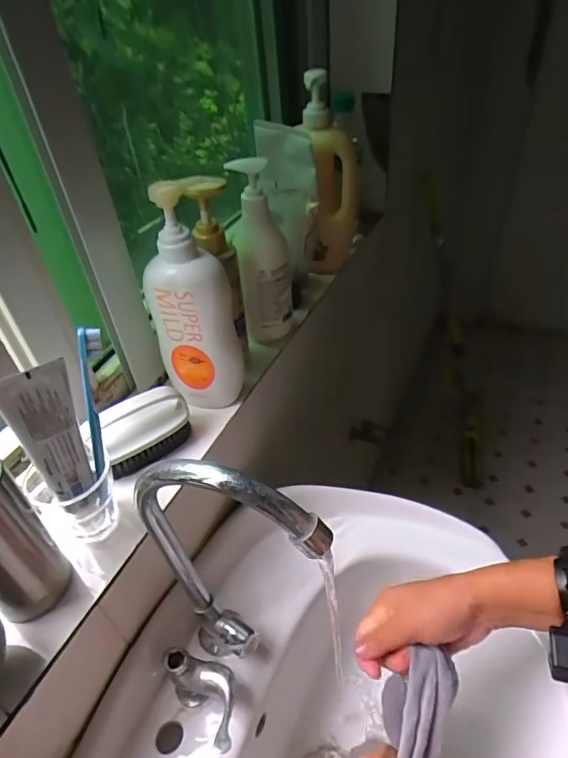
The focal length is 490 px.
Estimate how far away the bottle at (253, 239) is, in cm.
58.8
